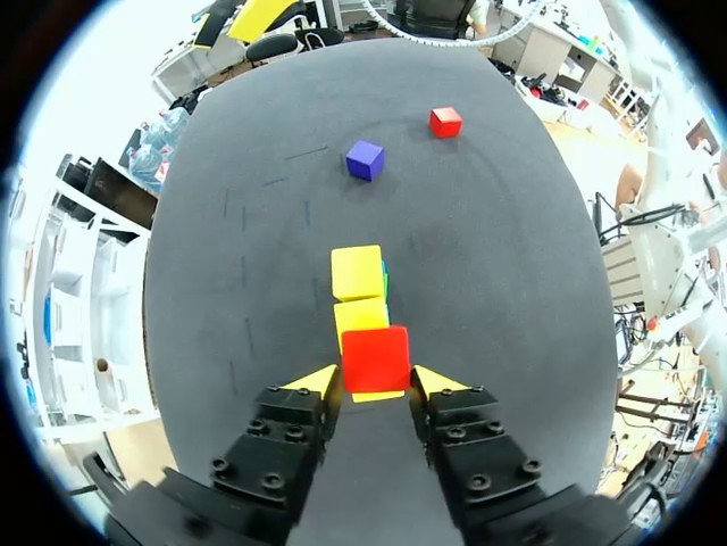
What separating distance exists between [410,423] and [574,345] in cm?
21.1

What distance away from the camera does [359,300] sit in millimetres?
139

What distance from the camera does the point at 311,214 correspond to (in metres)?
0.250

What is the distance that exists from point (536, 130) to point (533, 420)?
0.416 metres

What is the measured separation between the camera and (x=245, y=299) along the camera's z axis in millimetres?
234

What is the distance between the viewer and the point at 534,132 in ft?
0.869

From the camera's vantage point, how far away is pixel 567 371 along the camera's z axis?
196 millimetres

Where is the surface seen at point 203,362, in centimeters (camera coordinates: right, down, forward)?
(-20.5, 10.1, 22.1)

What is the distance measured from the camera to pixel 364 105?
285 mm

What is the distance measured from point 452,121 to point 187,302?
1.314 feet

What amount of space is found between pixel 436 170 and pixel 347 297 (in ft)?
0.653

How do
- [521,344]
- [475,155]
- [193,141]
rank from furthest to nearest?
[193,141], [475,155], [521,344]

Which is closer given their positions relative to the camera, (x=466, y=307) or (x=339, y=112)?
(x=466, y=307)

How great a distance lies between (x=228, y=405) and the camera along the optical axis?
20.9 cm

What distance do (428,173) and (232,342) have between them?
0.964 ft

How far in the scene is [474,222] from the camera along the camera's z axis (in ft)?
0.780

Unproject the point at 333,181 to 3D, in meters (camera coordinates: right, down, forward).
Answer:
(-0.047, -0.111, 0.257)

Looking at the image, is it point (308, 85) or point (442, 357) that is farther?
point (308, 85)

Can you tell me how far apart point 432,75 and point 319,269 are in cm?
38.4

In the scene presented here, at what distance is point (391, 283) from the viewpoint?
22.9 cm

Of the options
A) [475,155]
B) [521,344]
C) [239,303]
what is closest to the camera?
[521,344]

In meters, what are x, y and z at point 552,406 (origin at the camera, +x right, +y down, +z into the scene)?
(0.206, 0.148, 0.189)

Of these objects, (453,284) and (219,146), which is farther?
(219,146)
